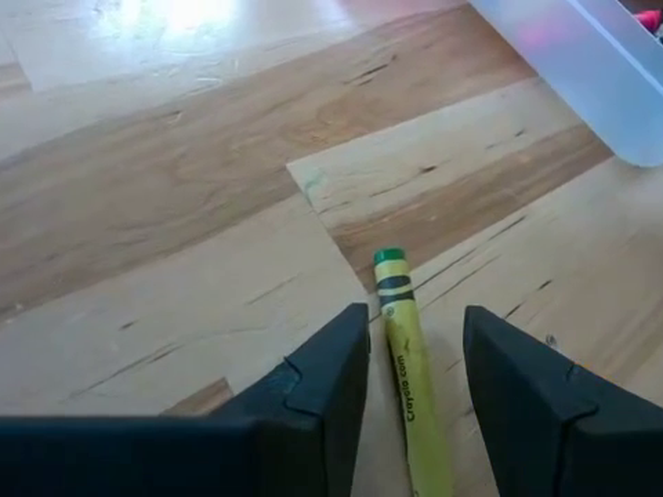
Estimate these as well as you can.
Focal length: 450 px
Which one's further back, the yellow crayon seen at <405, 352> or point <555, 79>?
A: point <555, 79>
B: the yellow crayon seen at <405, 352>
A
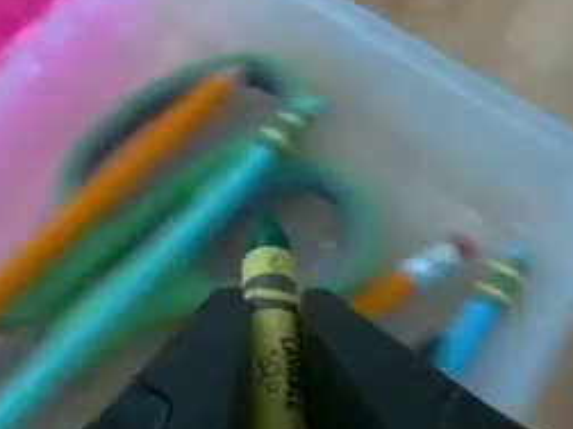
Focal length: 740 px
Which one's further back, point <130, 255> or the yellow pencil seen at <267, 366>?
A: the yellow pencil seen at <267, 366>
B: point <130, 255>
B
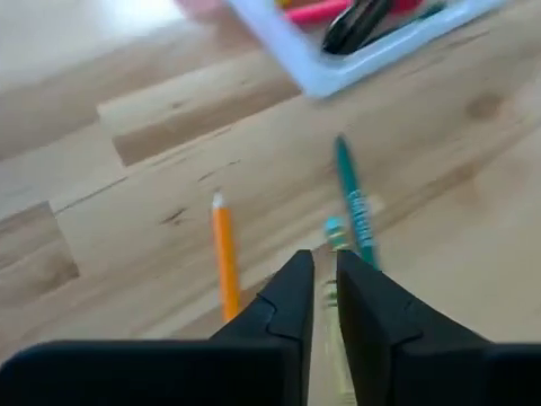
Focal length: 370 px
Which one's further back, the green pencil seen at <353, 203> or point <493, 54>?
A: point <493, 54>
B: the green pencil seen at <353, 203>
A
